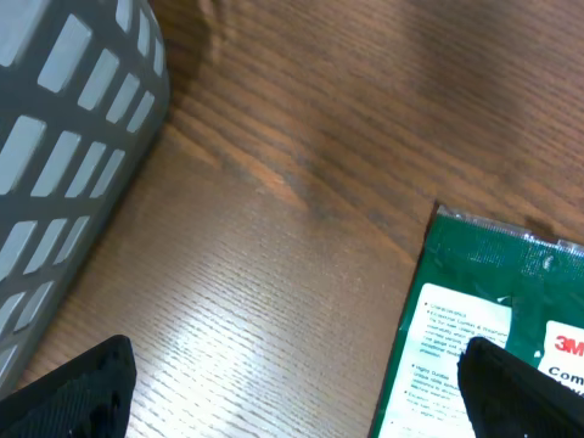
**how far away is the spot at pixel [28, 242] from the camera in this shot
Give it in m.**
0.150 m.

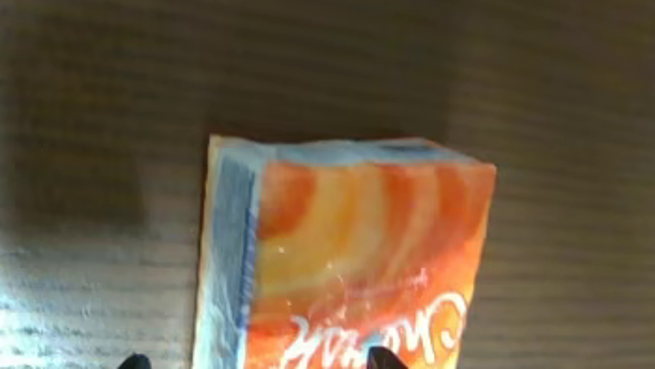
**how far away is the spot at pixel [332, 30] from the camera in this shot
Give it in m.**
0.128 m.

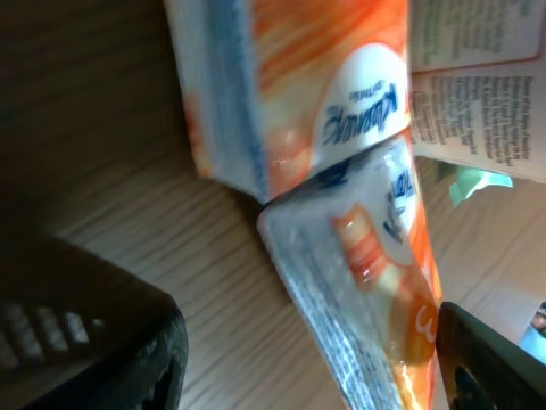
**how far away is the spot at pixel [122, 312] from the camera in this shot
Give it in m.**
0.088 m.

